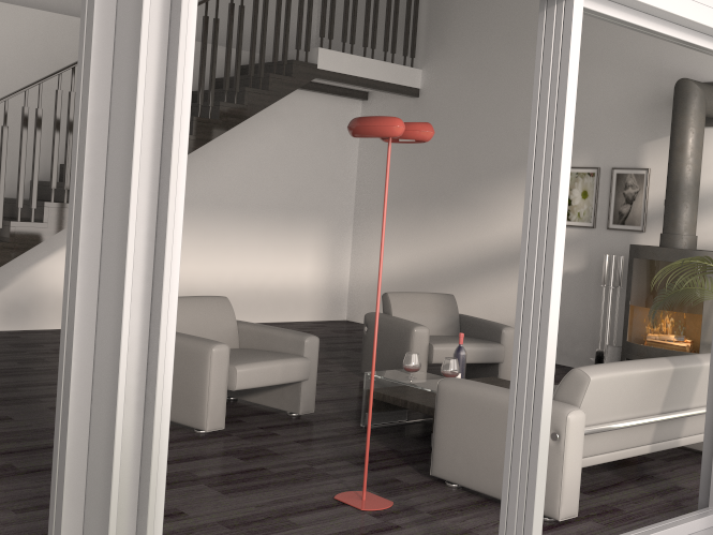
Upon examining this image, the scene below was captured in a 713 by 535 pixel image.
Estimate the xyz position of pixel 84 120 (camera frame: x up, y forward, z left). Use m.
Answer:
(0.35, 2.25, 0.64)

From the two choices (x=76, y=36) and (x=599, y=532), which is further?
(x=76, y=36)

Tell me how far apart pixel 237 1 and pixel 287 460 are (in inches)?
300

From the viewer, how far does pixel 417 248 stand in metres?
10.7

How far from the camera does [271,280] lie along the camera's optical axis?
1087cm

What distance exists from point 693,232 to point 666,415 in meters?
3.10

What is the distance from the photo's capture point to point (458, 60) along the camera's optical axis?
33.8ft

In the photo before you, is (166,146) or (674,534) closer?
(166,146)

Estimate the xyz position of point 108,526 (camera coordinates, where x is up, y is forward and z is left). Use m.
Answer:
(-0.60, 2.23, 0.57)

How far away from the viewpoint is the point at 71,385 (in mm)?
2271

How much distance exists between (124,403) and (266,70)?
7987 millimetres

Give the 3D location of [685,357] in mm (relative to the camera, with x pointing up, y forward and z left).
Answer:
(-475, 4997, -1738)

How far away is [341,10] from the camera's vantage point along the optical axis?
11817 millimetres

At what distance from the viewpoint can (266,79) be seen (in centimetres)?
942

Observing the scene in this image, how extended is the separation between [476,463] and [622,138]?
4.97 m

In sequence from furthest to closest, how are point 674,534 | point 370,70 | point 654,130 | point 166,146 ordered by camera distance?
point 370,70 > point 654,130 > point 674,534 > point 166,146

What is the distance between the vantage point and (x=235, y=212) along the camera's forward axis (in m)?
10.5

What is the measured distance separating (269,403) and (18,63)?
450 cm

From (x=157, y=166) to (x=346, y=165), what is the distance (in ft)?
30.3

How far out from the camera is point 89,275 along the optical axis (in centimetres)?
227

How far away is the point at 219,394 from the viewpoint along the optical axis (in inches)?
217

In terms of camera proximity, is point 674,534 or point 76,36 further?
point 76,36

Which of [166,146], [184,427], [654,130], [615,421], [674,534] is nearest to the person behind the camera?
[166,146]
